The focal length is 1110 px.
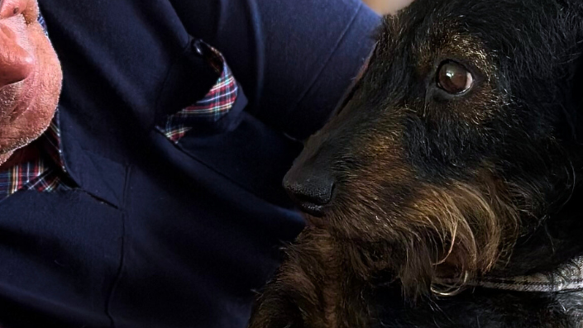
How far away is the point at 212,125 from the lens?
1548 mm

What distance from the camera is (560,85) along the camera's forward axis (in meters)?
1.19

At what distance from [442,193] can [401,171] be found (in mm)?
53

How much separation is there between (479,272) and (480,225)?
0.05m

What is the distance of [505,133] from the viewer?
1174mm

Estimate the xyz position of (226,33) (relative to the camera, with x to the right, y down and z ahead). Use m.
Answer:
(-0.09, -0.18, 1.55)

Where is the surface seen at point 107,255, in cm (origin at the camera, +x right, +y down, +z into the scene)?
(-25, 12, 147)

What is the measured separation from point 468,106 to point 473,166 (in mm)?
63

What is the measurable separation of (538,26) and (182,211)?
59 centimetres

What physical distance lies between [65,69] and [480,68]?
0.62 m

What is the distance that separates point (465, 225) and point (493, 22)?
21cm

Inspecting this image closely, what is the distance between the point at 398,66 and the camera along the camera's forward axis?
120cm

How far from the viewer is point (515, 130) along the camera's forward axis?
1.18 meters

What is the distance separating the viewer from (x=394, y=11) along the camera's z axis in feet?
4.23

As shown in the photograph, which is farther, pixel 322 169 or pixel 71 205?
pixel 71 205

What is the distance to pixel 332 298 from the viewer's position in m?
1.25

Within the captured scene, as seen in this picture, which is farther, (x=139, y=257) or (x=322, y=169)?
(x=139, y=257)

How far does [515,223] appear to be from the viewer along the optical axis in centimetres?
119

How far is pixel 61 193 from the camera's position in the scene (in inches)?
57.9

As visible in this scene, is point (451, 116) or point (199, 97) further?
point (199, 97)

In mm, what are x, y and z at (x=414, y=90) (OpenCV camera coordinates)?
(129, -77, 1186)
